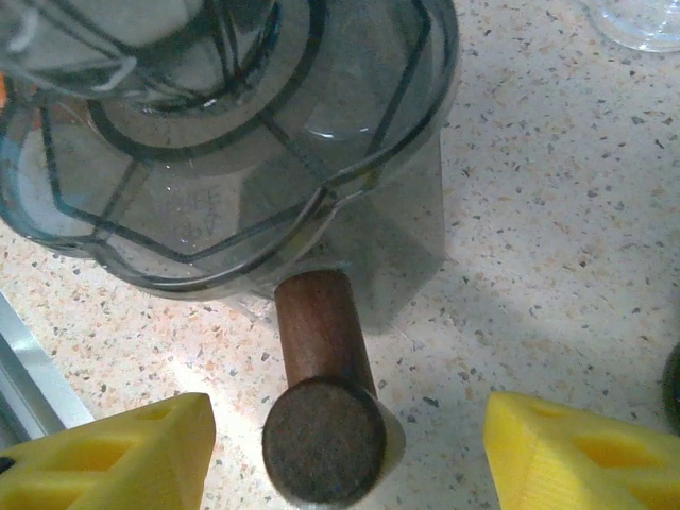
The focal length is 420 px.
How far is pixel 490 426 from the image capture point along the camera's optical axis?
3.57 inches

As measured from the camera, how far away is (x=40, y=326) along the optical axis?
7.54 inches

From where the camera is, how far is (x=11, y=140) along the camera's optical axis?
0.268ft

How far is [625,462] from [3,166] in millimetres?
126

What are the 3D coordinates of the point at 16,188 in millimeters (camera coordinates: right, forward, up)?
(-63, 79, 14)

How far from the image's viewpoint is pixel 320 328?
8.0 centimetres

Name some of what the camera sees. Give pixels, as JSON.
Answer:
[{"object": "grey dripper", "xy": [214, 159]}]

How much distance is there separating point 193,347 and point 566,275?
0.15 metres

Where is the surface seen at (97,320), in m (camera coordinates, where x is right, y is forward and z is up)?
(-0.110, 0.185, -0.027)

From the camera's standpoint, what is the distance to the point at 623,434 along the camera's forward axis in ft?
0.23

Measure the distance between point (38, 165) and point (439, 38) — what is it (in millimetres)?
78

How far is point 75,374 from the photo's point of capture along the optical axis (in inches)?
7.09

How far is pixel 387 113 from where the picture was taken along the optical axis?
69 millimetres

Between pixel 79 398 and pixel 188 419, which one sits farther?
pixel 79 398

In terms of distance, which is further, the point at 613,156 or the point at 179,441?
the point at 613,156

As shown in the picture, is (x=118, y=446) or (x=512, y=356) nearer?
(x=118, y=446)

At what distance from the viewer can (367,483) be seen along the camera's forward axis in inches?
2.29
